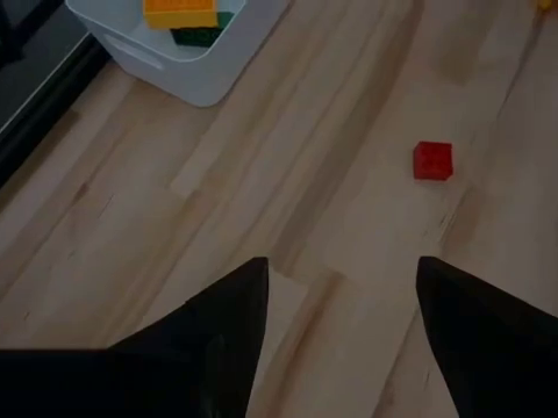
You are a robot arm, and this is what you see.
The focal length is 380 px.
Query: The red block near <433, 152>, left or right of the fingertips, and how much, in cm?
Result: I'd say 10.3 cm right.
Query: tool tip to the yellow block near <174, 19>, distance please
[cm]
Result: 34.2 cm away.
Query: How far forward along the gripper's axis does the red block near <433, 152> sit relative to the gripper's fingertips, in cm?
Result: Roughly 26.0 cm ahead of the tips.
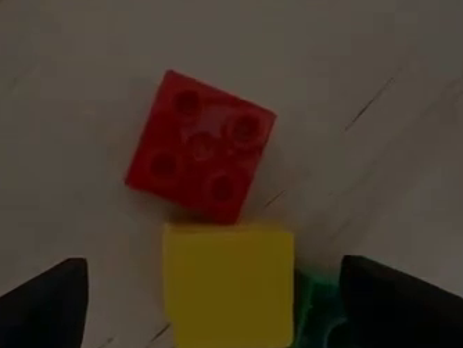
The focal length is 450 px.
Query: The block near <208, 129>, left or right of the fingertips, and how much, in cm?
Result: I'd say 0.2 cm left.
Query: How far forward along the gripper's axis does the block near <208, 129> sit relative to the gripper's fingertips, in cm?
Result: Roughly 1.6 cm ahead of the tips.
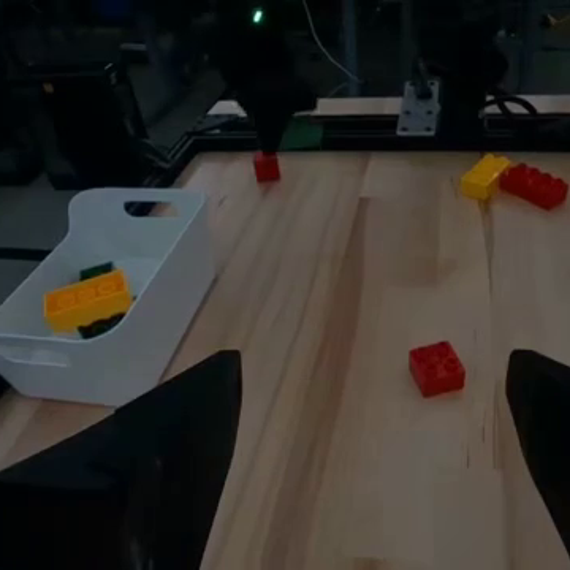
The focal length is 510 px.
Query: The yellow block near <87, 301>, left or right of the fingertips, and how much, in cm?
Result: I'd say 20.9 cm left.
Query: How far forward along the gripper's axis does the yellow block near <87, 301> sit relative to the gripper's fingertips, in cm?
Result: Roughly 28.2 cm ahead of the tips.
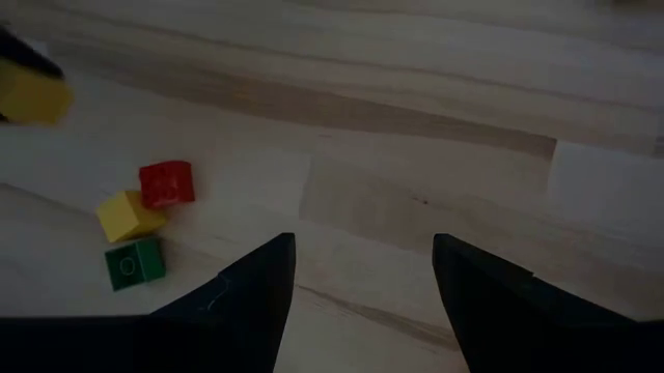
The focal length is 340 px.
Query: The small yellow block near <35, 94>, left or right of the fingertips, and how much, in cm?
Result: I'd say 19.5 cm left.
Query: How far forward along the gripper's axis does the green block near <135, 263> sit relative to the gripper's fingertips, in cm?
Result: Roughly 11.8 cm ahead of the tips.
